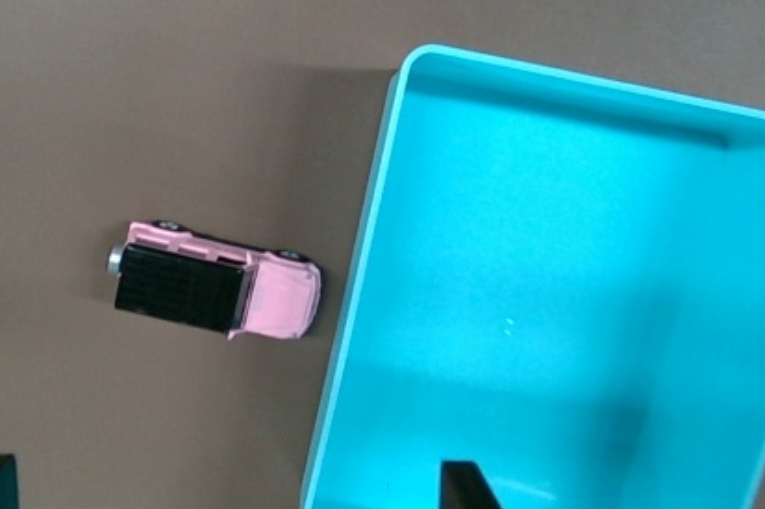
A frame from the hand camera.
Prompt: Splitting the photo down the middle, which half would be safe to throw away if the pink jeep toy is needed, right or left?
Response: right

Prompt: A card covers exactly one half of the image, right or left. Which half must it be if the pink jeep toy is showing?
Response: right

